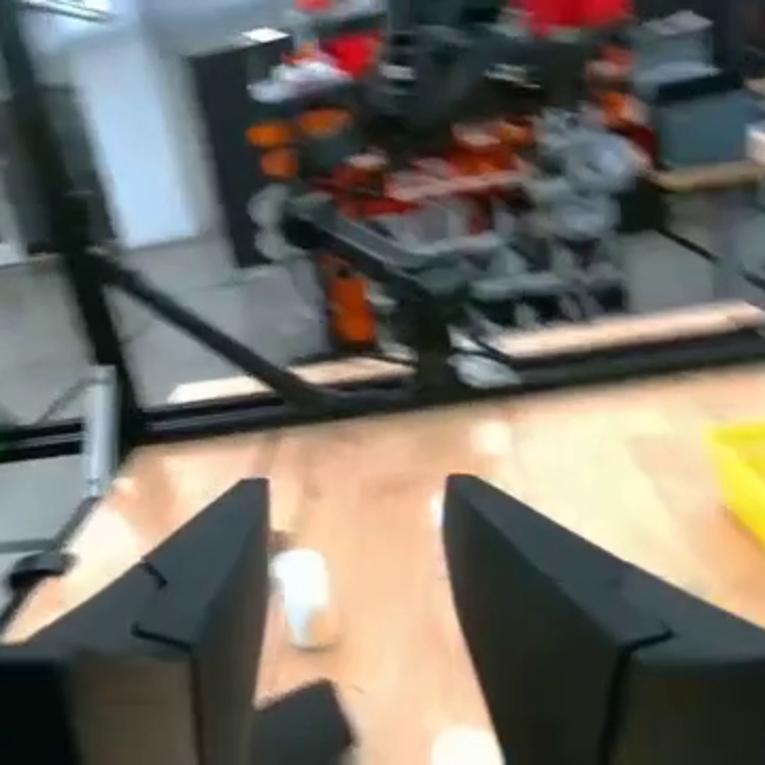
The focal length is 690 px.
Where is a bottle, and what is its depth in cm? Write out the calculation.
Position in the image: (300, 596)
Edge pixels: (294, 551), (314, 647)
Apparent size = √((314 − 294)² + (647 − 551)²) = 98 px
Actual size ≈ 6.5 cm
Depth = focal length × actual size / apparent size = 690 × 6.5 / 98 = 45.8 cm
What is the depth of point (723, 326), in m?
0.813
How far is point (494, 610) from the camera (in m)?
0.086
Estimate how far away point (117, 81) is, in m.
4.573
